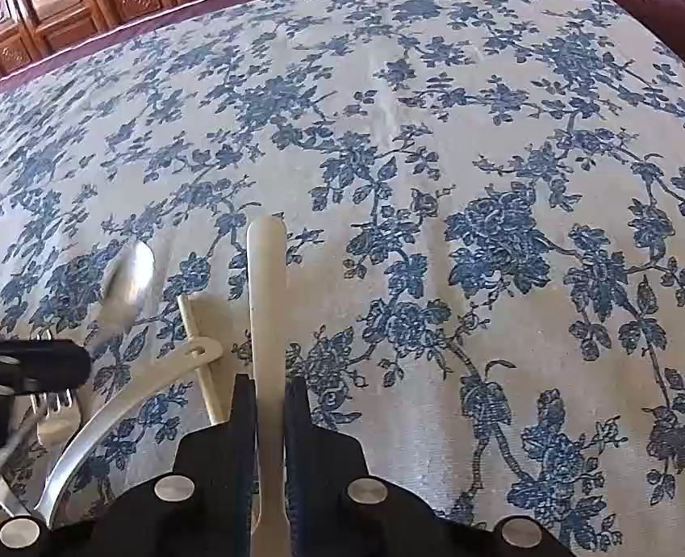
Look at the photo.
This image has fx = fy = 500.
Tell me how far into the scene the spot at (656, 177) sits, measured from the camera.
about 222 mm
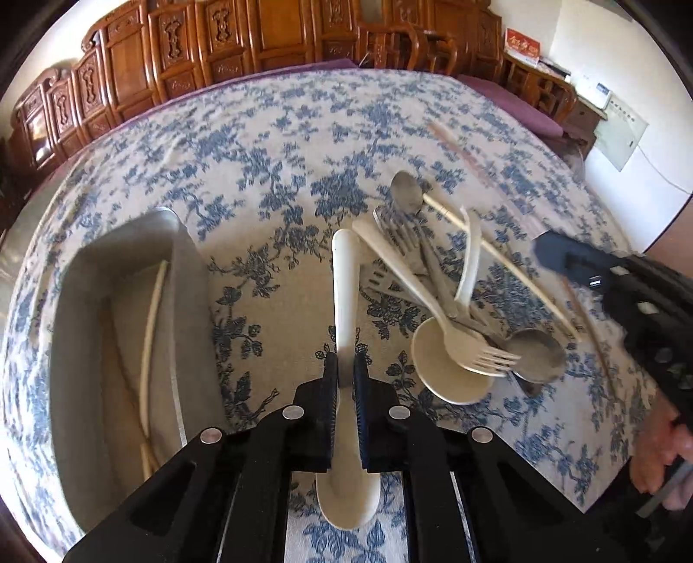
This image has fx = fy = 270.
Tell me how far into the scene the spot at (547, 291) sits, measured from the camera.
about 183 mm
